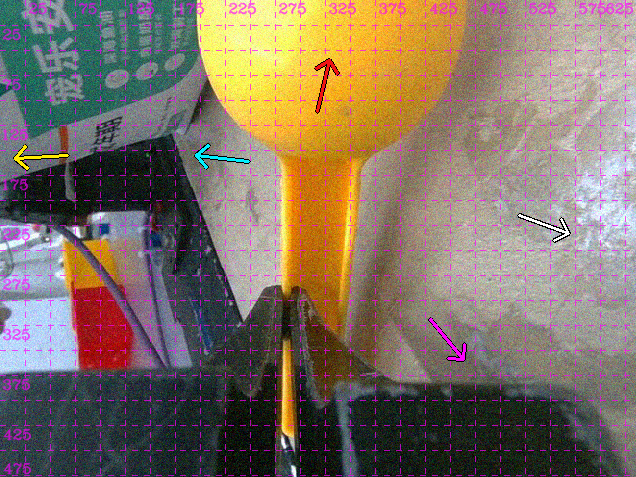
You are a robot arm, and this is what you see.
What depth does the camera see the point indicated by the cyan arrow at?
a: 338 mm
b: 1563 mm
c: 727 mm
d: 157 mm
a: 338 mm
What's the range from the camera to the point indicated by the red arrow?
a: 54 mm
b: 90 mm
b: 90 mm
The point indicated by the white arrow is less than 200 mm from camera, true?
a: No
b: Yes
b: Yes
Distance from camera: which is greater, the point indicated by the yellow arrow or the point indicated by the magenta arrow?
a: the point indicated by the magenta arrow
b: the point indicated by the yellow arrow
b: the point indicated by the yellow arrow
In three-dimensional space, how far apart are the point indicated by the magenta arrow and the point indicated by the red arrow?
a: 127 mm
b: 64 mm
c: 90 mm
c: 90 mm
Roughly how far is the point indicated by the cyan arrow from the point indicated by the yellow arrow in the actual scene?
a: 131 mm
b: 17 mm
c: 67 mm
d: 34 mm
a: 131 mm
